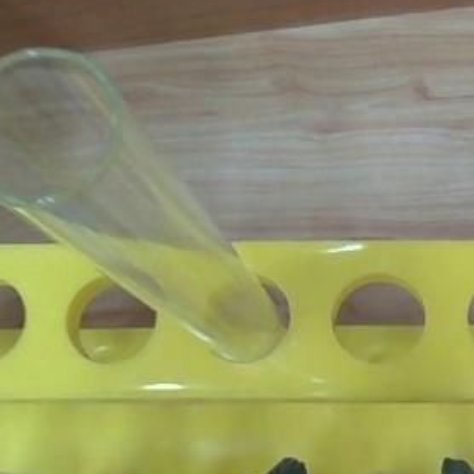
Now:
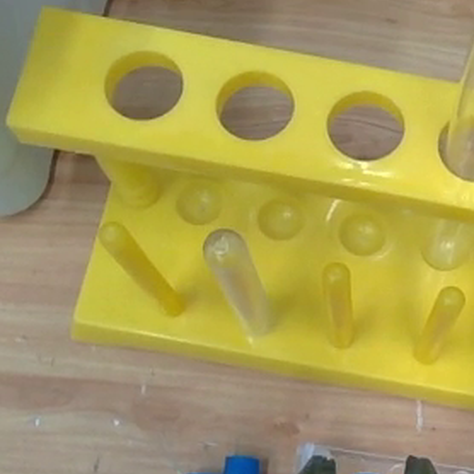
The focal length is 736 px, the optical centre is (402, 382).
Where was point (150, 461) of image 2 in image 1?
out of view
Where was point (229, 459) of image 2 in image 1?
out of view
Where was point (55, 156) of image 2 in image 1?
out of view
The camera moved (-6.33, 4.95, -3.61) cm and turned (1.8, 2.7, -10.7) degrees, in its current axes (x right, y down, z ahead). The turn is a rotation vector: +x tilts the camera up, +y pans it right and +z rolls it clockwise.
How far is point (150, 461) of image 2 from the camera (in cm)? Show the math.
Match in image 1: out of view, so can't triangulate
Estimated depth ≈ 27.3 cm
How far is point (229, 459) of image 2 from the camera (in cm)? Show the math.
Match in image 1: out of view, so can't triangulate
Estimated depth ≈ 26.7 cm
